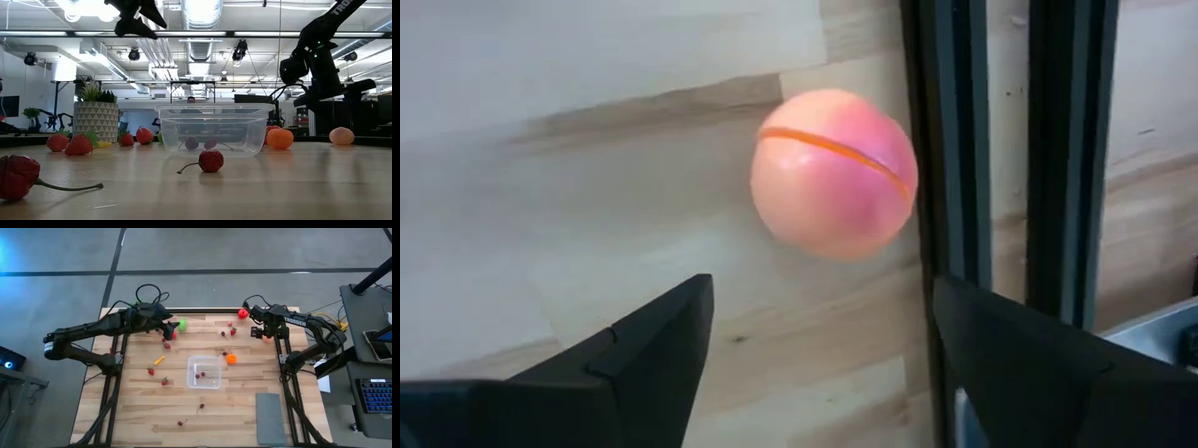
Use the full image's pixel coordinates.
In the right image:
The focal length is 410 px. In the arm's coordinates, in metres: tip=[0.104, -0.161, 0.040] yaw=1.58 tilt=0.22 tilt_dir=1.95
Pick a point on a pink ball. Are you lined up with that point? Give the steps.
Pink ball: pixel (833, 172)
Going straight down, the gripper lands at: (819, 267)
Error right in the image ≈ 0.001 m
Error up in the image ≈ 0.030 m
Image right, in the arm's axes = (cos(yaw), sin(yaw)) = (cos(1.58), sin(1.58)) = (-0.009, 1.000)
Image up, in the arm's axes = (-sin(yaw), cos(yaw)) = (-1.000, -0.009)
Move = error right * image right + error up * image up = 0.001 * (-0.009, 1.000) + 0.030 * (-1.000, -0.009) = (-0.030, 0.001) m
Target = tip + move = (0.104, -0.161) + (-0.030, 0.001) = (0.074, -0.160) m
Distance to move = sqrt((-0.030)^2 + 0.001^2) = 0.030 m
Lined up (within 0.02 m)? 0.030 >= 0.02, so no
